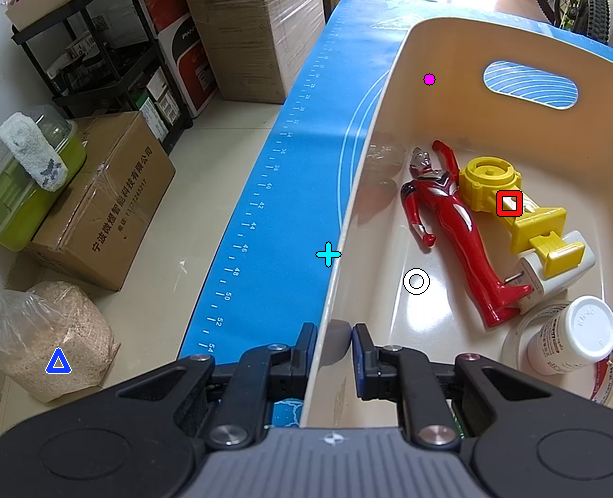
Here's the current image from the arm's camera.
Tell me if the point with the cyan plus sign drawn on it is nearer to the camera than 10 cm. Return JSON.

{"answer": false}

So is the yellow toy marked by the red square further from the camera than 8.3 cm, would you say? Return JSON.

{"answer": true}

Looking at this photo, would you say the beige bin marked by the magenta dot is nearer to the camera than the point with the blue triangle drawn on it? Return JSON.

{"answer": true}

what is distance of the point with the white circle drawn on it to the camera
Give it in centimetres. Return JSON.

{"answer_cm": 22.8}

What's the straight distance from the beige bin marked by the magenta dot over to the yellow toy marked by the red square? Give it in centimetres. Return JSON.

{"answer_cm": 10.8}

